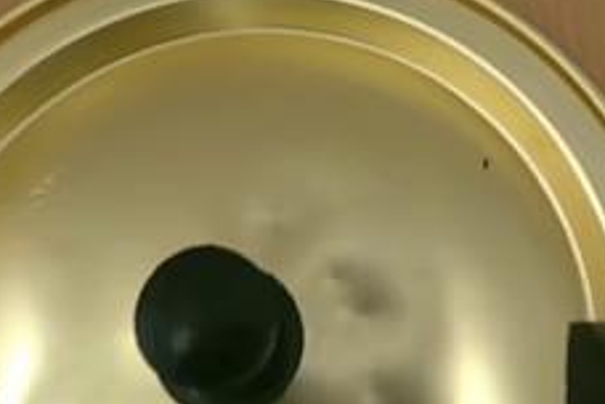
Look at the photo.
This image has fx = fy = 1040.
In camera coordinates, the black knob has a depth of 173 mm.
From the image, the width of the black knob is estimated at 30 mm.
